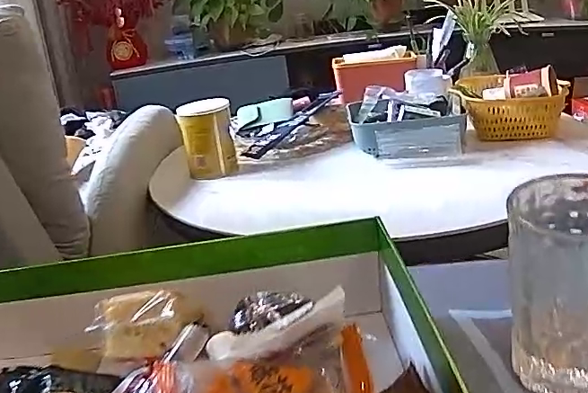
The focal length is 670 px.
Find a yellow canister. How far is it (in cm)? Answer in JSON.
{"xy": [207, 139], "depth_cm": 106.8}
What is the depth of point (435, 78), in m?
1.08
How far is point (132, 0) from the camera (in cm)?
250.8
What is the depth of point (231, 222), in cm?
89.5
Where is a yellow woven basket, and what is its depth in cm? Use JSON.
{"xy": [527, 119], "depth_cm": 98.6}
